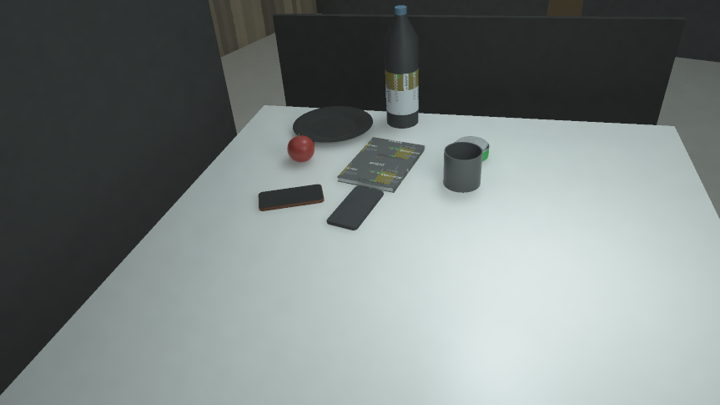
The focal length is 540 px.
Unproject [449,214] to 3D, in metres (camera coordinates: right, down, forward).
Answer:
(0.188, 0.025, 1.133)

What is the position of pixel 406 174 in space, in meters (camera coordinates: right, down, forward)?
(0.111, -0.065, 1.270)

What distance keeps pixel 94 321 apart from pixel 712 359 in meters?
1.00

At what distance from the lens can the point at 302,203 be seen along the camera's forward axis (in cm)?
118.9

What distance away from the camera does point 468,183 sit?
1.18 metres

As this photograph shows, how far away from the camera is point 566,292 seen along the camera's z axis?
0.93 m

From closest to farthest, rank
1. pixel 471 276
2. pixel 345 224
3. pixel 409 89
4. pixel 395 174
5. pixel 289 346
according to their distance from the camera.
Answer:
pixel 289 346, pixel 471 276, pixel 345 224, pixel 395 174, pixel 409 89

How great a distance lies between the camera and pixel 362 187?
4.015ft

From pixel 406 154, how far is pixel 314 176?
232 mm

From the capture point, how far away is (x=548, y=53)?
5.064 feet

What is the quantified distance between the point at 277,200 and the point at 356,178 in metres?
0.19

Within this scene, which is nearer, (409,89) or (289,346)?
(289,346)

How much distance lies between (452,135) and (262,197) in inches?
20.97

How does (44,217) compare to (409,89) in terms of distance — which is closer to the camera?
(44,217)

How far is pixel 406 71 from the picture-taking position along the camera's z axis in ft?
4.52

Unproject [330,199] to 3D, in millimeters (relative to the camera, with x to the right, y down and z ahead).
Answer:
(-65, -6, 1205)

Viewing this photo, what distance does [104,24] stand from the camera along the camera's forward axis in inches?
44.67

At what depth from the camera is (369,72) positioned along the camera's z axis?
171.1cm

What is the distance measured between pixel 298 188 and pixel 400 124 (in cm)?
38.2

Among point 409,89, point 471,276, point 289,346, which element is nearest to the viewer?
point 289,346

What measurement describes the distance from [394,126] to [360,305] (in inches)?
26.47

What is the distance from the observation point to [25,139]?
3.180 feet
